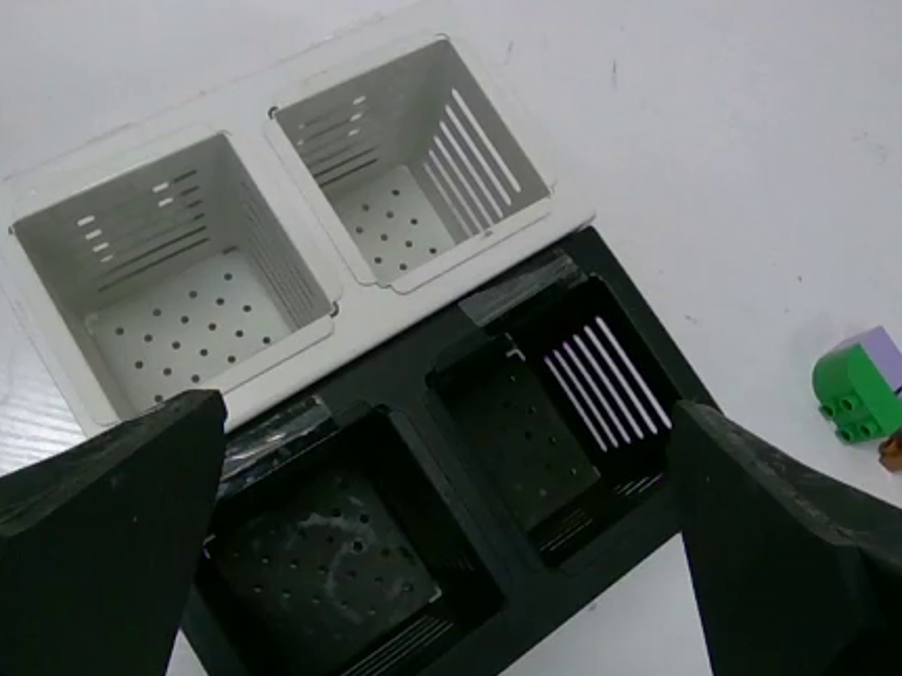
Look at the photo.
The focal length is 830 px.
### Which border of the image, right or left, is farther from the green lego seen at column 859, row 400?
Left

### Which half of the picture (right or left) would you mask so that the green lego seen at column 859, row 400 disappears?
Right

